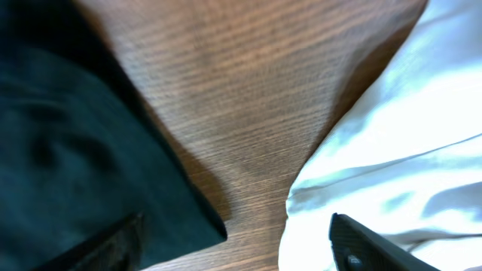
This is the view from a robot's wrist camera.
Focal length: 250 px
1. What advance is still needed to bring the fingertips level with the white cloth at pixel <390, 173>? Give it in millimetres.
Roughly 37 millimetres ahead of the tips.
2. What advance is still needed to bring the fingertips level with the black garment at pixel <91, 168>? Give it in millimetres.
Roughly 44 millimetres ahead of the tips.
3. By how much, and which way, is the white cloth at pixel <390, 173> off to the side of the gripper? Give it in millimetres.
80 millimetres to the right, more or less.
